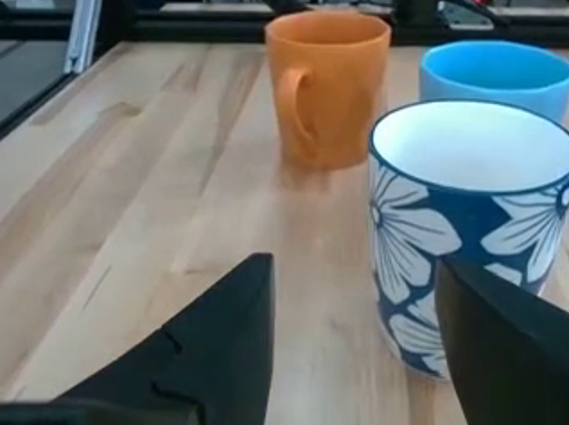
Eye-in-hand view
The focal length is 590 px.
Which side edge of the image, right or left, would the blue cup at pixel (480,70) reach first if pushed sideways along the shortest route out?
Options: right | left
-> right
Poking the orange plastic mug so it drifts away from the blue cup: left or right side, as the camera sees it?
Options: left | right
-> right
